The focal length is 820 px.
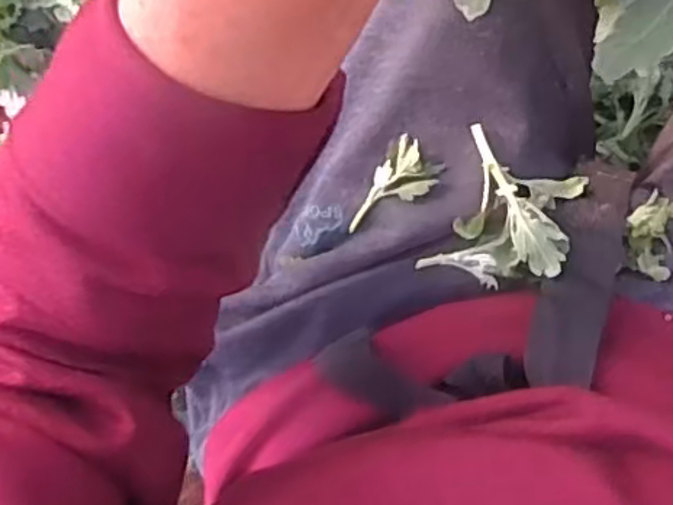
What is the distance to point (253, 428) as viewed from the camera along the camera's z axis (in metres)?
0.432

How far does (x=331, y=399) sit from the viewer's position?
39.7 cm

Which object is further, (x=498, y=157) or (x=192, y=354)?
(x=498, y=157)

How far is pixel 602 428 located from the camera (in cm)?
30.4

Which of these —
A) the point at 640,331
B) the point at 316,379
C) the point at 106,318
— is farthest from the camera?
the point at 316,379

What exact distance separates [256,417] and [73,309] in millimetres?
188

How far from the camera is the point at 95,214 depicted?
0.243m

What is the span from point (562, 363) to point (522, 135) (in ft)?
0.403

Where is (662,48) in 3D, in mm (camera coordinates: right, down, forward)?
(103, -65, 249)

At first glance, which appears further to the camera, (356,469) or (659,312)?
(659,312)

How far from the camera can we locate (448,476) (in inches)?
11.94

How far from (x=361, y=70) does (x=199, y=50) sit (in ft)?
0.660

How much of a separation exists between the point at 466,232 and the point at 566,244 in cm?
4.8

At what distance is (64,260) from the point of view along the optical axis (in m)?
0.253

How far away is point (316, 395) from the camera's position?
0.405 meters

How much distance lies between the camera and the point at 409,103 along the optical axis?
1.268 ft

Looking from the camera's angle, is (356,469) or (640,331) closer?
(356,469)

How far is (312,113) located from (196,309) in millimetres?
85

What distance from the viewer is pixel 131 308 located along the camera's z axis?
267 millimetres

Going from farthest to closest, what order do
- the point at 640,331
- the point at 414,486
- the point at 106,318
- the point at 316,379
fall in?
the point at 316,379
the point at 640,331
the point at 414,486
the point at 106,318

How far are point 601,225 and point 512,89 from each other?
79mm

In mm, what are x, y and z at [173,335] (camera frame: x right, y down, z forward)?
(-55, 28, 295)

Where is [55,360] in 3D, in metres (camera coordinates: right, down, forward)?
(-0.087, 0.034, 0.274)
